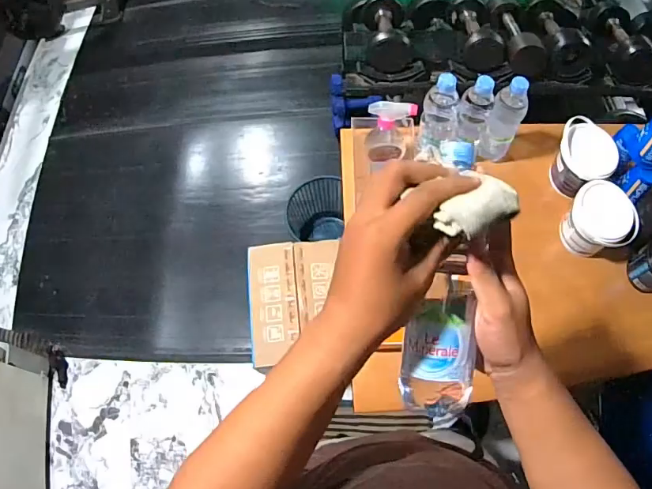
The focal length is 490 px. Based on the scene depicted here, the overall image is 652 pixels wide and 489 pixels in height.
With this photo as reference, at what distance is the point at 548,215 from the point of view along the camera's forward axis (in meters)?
0.969

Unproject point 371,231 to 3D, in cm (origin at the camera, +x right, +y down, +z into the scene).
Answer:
(3.2, -0.9, 34.0)

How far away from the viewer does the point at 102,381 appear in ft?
5.301

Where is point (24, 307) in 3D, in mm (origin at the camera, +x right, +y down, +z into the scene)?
(-1260, 295, 1741)

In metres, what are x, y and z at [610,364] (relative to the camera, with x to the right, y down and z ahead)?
(0.565, 0.258, 0.837)

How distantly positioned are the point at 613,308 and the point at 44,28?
3.114 metres

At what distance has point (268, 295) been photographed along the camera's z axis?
1341 millimetres

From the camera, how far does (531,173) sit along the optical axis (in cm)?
98.7

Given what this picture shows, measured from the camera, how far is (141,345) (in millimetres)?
1670

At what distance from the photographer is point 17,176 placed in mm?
2011

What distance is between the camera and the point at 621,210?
2.663 ft

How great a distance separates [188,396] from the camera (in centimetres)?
159.4

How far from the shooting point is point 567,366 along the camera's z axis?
0.840m
